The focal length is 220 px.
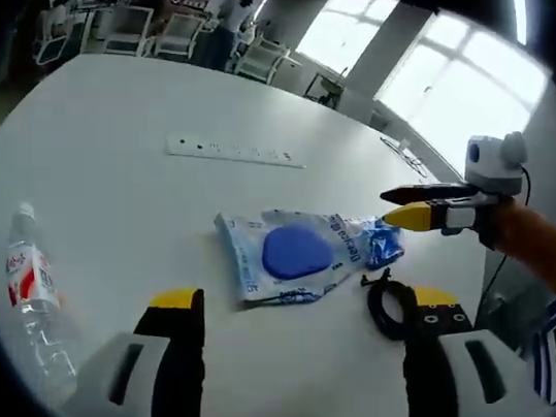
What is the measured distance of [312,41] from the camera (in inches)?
124.13

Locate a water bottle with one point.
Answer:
(32, 295)

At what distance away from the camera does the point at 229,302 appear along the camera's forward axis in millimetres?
205

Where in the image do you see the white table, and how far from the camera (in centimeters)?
(123, 187), 22.9 centimeters

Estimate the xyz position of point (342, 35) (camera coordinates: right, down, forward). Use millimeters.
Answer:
(982, -2839, 2614)

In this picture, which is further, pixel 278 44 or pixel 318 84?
pixel 318 84

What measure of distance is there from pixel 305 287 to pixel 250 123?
410 millimetres

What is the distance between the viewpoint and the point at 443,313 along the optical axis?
0.066 m

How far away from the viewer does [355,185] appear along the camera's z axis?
53.0 centimetres

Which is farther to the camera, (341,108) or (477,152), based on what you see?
(341,108)

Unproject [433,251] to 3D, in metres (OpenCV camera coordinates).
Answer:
(0.430, 0.129, 0.485)

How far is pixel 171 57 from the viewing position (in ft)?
6.412

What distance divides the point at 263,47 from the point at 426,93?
207.5cm

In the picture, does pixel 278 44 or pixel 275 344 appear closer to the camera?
pixel 275 344

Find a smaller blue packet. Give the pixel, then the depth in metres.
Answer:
[383, 243], 0.371 metres

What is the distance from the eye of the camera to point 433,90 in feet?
5.578

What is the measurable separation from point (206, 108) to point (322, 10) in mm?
4430

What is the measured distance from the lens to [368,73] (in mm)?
2300

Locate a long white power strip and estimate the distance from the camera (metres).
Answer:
[234, 151], 0.393 metres

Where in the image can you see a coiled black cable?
(386, 306)

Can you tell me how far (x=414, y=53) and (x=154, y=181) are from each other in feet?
9.907

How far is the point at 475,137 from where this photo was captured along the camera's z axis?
164 millimetres
